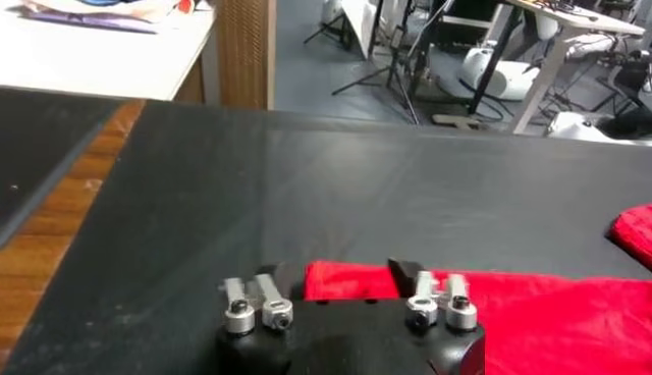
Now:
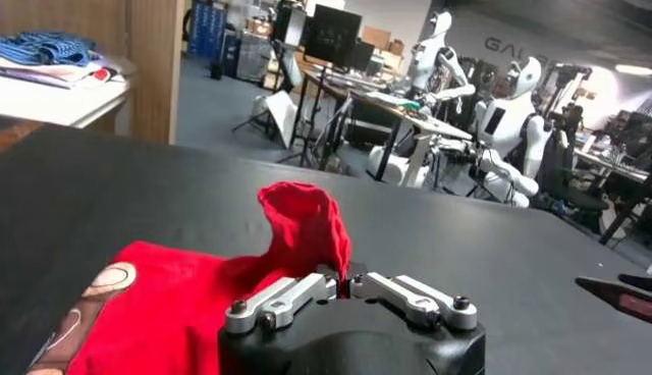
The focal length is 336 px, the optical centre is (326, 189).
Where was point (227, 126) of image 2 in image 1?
[297, 38]
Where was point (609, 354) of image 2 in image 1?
out of view
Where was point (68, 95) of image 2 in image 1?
[157, 42]
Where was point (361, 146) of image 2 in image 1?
[448, 47]
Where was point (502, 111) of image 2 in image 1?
out of view
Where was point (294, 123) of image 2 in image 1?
[373, 28]
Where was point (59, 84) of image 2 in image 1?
[144, 28]
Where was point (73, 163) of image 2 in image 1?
[205, 178]
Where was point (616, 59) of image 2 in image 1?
out of view
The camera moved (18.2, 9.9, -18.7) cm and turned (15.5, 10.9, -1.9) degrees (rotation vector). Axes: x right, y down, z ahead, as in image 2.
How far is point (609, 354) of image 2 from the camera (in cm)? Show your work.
Same point in image 1: out of view, so can't triangulate
Estimated depth: about 41.0 cm
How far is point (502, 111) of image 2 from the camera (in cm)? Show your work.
Same point in image 1: out of view, so can't triangulate
Estimated depth: about 194.2 cm
